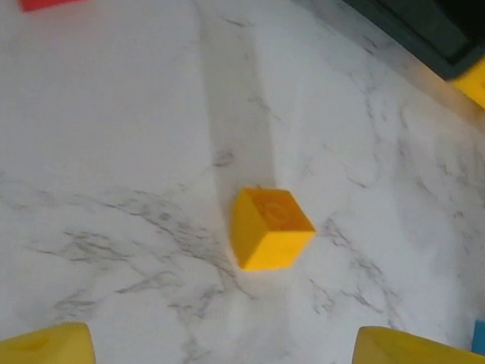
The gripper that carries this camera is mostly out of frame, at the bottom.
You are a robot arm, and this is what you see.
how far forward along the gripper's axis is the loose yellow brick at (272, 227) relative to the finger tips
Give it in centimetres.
Looks like 11.0 cm.

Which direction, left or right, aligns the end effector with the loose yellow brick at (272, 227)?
I'm going with right.

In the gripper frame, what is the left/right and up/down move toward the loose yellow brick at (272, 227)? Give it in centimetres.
It's 2.2 cm right and 3.7 cm down.

